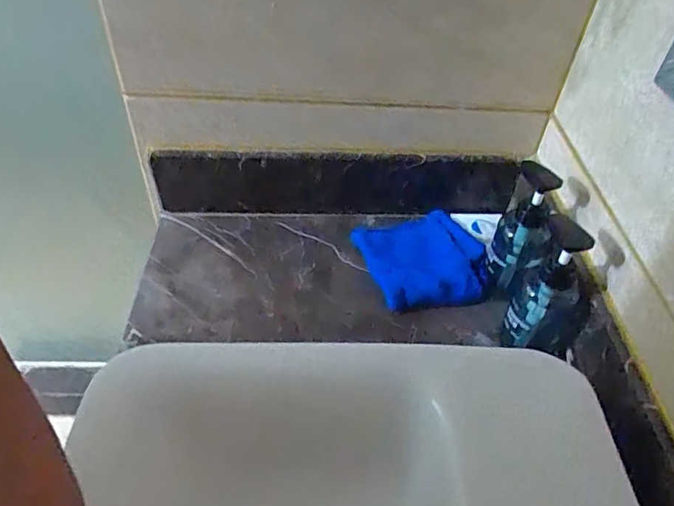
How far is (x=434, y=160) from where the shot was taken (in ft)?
2.456

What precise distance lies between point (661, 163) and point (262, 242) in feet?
1.619

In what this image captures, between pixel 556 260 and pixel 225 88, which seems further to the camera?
pixel 225 88

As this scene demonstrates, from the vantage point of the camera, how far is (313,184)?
0.765 meters

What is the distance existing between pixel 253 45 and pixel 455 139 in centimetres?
29.6

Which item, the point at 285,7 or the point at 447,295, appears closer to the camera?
the point at 285,7

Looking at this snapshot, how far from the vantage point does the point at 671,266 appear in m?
0.462

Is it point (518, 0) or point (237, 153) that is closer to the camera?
point (518, 0)

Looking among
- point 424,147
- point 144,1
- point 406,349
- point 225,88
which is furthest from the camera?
point 424,147

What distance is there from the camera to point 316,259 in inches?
28.74

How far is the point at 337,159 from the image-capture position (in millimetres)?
744

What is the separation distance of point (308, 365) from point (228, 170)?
34.8 centimetres

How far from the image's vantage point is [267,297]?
0.677 meters

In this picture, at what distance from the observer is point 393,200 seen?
787 mm

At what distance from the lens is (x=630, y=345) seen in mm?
501

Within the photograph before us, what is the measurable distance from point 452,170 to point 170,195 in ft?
1.344

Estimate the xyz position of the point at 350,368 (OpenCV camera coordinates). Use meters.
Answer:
(0.013, 0.106, 0.485)

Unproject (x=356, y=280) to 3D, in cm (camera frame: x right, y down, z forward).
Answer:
(2.6, 3.6, 69.4)

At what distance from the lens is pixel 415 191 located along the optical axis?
778 mm

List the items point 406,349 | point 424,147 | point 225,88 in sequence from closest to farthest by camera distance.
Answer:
point 406,349 < point 225,88 < point 424,147

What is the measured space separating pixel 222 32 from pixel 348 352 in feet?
1.296

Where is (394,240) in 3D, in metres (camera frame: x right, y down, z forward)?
(0.079, -0.017, 0.724)

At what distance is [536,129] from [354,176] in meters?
0.258
